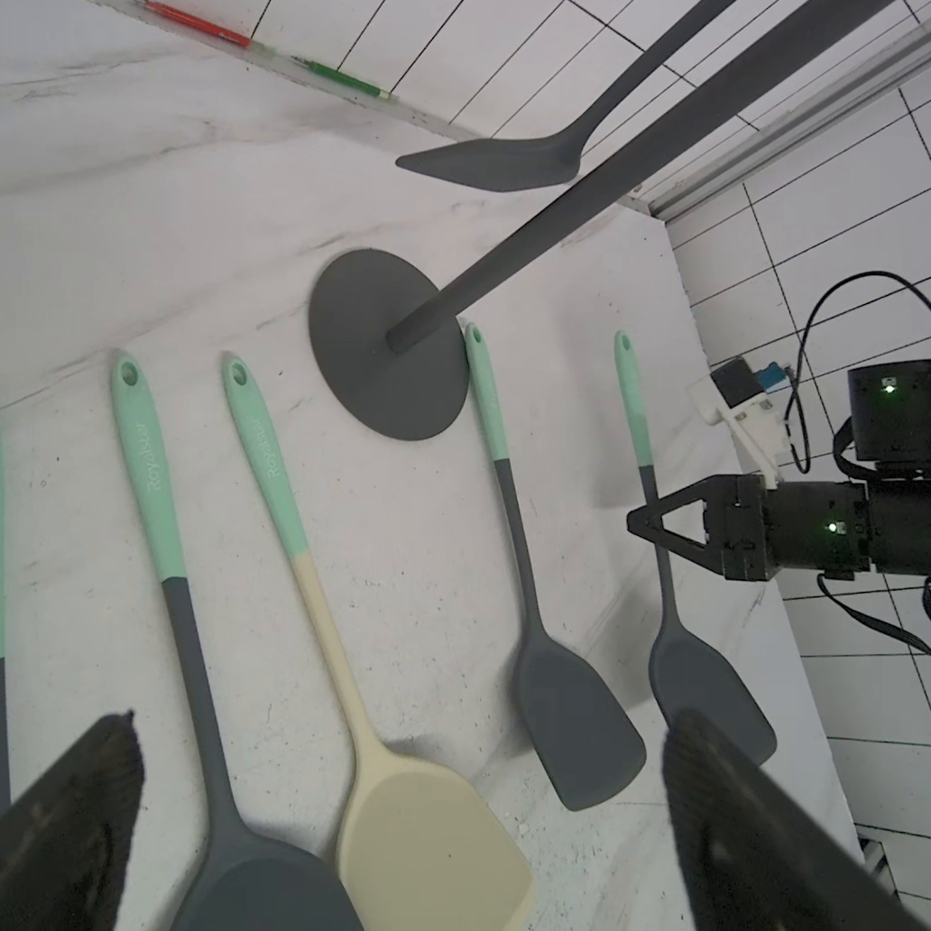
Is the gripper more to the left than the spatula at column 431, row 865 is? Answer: Yes
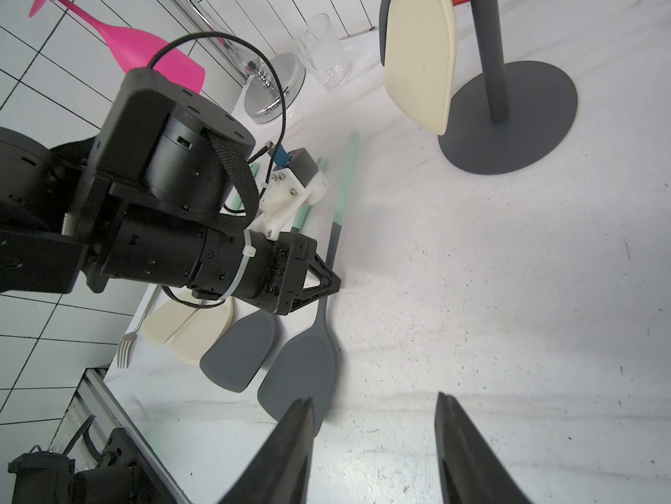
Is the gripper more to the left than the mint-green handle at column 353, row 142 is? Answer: No
